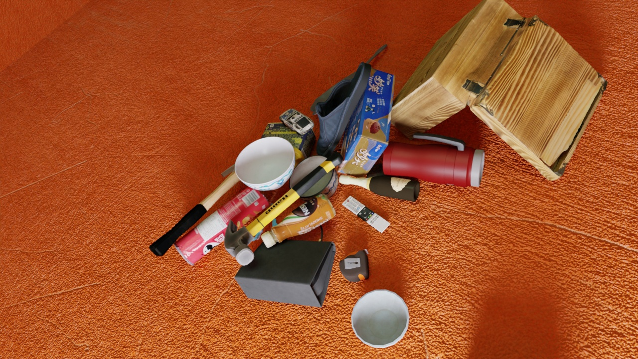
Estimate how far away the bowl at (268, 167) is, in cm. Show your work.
Edges: (234, 162), (295, 162)
True span across the view ≈ 14.2 cm
Apparent span = 295 - 234 = 61 px
Focal length ≈ 460 px
Depth = focal length × true span / apparent span = 460 × 14.2 / 61 = 107.1 cm
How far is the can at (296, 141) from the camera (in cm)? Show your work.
Edges: (268, 123), (308, 157)
True span across the view ≈ 13.4 cm
Apparent span = √((308 - 268)² + (157 - 123)²) = 52 px
Depth = focal length × true span / apparent span = 460 × 13.4 / 52 = 118.5 cm
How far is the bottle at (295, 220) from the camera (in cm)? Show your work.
Edges: (263, 242), (331, 203)
True span across the view ≈ 17.0 cm
Apparent span = √((331 - 263)² + (242 - 203)²) = 78 px
Depth = focal length × true span / apparent span = 460 × 17.0 / 78 = 100.3 cm
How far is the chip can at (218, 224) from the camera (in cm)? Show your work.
Edges: (181, 256), (262, 193)
True span across the view ≈ 24.3 cm
Apparent span = √((262 - 181)² + (256 - 193)²) = 103 px
Depth = focal length × true span / apparent span = 460 × 24.3 / 103 = 108.5 cm
